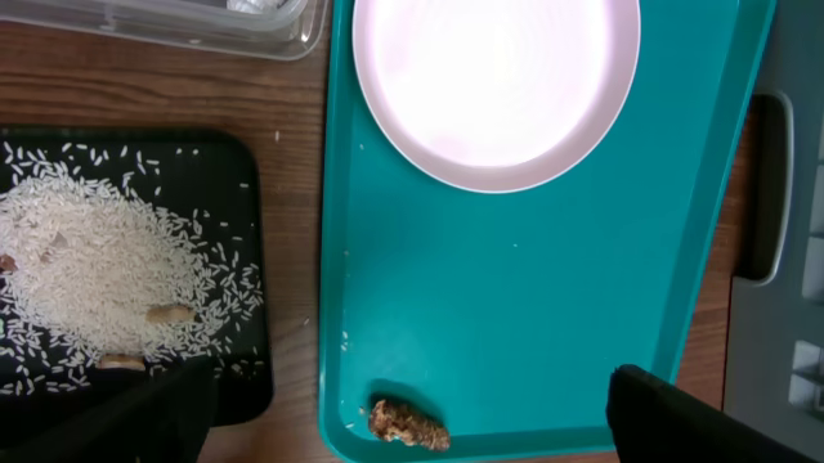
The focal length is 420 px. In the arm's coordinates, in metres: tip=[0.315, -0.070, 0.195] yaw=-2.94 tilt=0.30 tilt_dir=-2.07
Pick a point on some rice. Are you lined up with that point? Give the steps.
Rice: pixel (95, 278)
Going straight down, the gripper lands at: (355, 215)
Gap right in the picture ~ -0.164 m
Gap up in the picture ~ -0.036 m
Picture right, in the arm's axes = (cos(yaw), sin(yaw)) = (cos(-2.94), sin(-2.94)) = (-0.980, -0.200)
Picture up, in the arm's axes = (-sin(yaw), cos(yaw)) = (0.200, -0.980)
Move = gap right * picture right + gap up * picture up = -0.164 * (-0.980, -0.200) + (-0.036) * (0.200, -0.980) = (0.154, 0.068) m
New position = tip + move = (0.315, -0.070) + (0.154, 0.068) = (0.469, -0.002) m
Distance to move = sqrt(0.154**2 + 0.068**2) = 0.168 m
Lined up (within 0.02 m)? 0.168 >= 0.02, so no
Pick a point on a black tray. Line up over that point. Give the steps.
Black tray: pixel (245, 167)
Going straight down, the gripper lands at: (355, 215)
Gap right in the picture ~ -0.069 m
Gap up in the picture ~ 0.032 m
Picture right, in the arm's axes = (cos(yaw), sin(yaw)) = (cos(-2.94), sin(-2.94)) = (-0.980, -0.200)
Picture up, in the arm's axes = (-sin(yaw), cos(yaw)) = (0.200, -0.980)
Move = gap right * picture right + gap up * picture up = -0.069 * (-0.980, -0.200) + 0.032 * (0.200, -0.980) = (0.074, -0.018) m
New position = tip + move = (0.315, -0.070) + (0.074, -0.018) = (0.389, -0.088) m
Distance to move = sqrt(0.074**2 + (-0.018)**2) = 0.076 m
Already lined up (within 0.02 m)? 0.076 >= 0.02, so no
